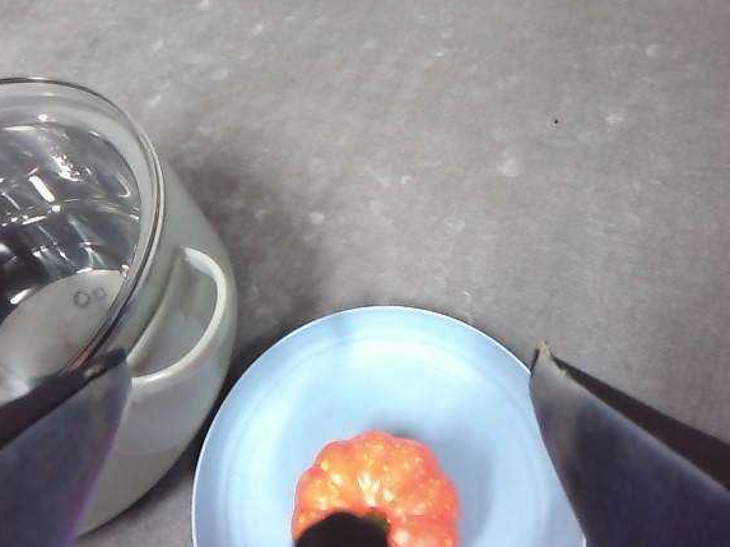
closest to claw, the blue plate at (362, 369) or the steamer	the steamer
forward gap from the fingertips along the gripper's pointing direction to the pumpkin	8.9 centimetres
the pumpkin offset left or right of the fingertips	2.2 centimetres right
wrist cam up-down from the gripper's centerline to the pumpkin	12.2 centimetres down
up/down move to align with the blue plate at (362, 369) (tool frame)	12.1 centimetres down
